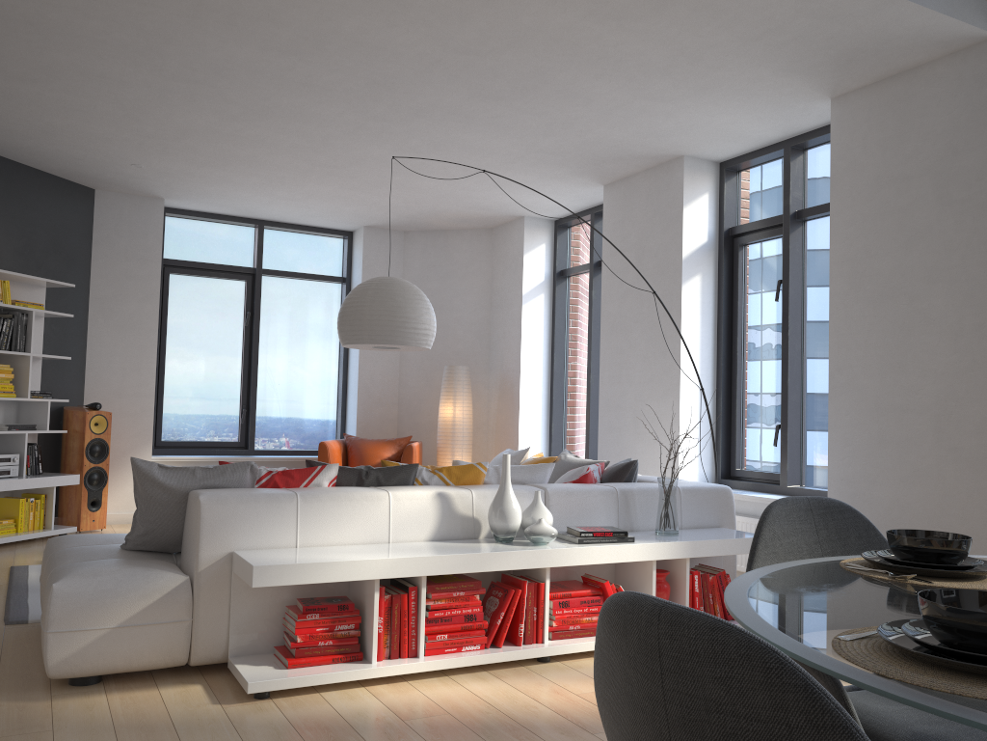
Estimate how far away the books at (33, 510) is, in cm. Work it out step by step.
Edges: (33, 493), (35, 530)
True size ~ 29.2 cm
Apparent size = sqrt((35 - 33)**2 + (530 - 493)**2) = 37 px
Focal length ~ 850 px
Depth = focal length * true size / apparent size = 850 * 29.2 / 37 = 670.8 cm
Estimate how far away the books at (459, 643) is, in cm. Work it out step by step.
Edges: (424, 645), (485, 635)
True size ~ 26.0 cm
Apparent size = sqrt((485 - 424)**2 + (645 - 635)**2) = 62 px
Depth = focal length * true size / apparent size = 850 * 26.0 / 62 = 356.5 cm
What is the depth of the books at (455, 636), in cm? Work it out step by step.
Edges: (425, 637), (485, 634)
True size ~ 25.6 cm
Apparent size = sqrt((485 - 425)**2 + (637 - 634)**2) = 60 px
Depth = focal length * true size / apparent size = 850 * 25.6 / 60 = 362.7 cm
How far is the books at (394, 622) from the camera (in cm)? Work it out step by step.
Edges: (391, 586), (396, 658)
True size ~ 30.0 cm
Apparent size = sqrt((396 - 391)**2 + (658 - 586)**2) = 72 px
Depth = focal length * true size / apparent size = 850 * 30.0 / 72 = 354.2 cm
